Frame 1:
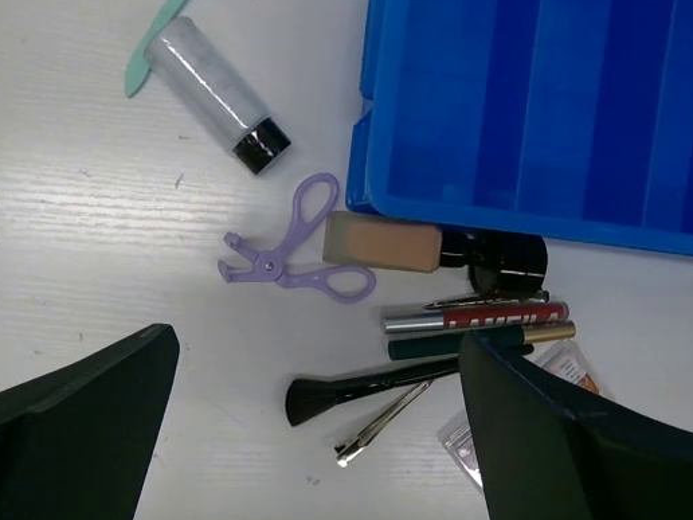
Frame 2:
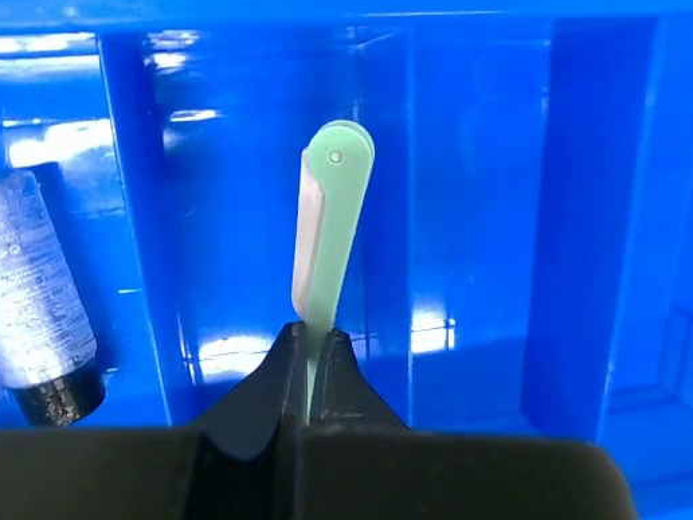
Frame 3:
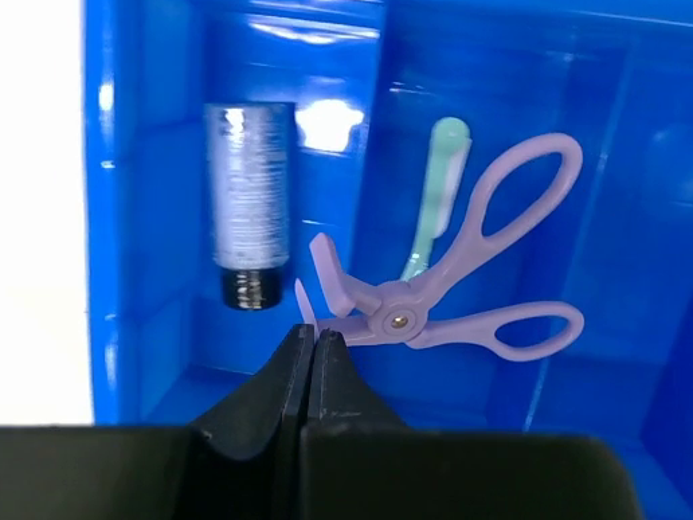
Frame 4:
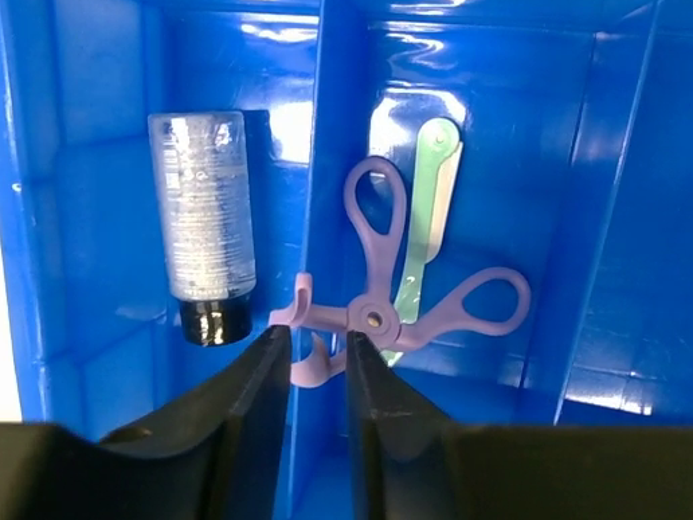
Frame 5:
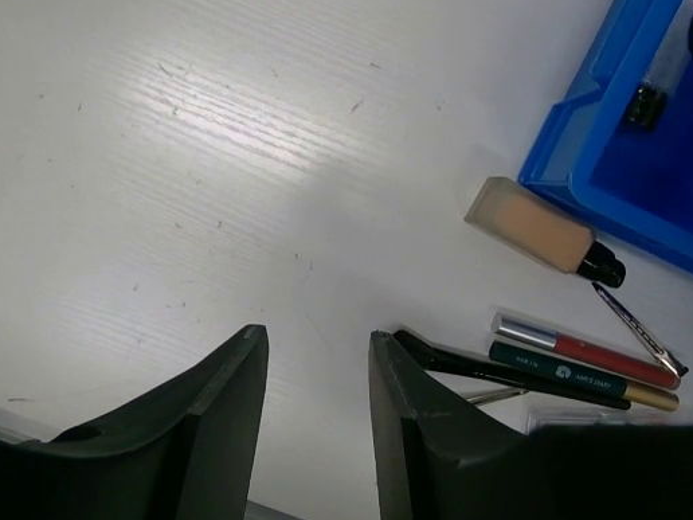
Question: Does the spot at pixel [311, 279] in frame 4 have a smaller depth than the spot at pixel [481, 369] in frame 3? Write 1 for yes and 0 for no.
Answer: 1

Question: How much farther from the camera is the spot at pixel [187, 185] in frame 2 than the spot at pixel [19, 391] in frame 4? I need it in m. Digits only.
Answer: 0.029

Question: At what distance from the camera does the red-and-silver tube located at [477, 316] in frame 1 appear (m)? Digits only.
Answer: 0.348

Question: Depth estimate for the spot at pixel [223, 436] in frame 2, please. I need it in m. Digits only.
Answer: 0.073

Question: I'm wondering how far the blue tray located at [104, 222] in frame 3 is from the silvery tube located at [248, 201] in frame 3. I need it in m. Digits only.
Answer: 0.059

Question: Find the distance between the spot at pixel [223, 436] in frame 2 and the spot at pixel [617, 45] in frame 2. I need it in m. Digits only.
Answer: 0.194

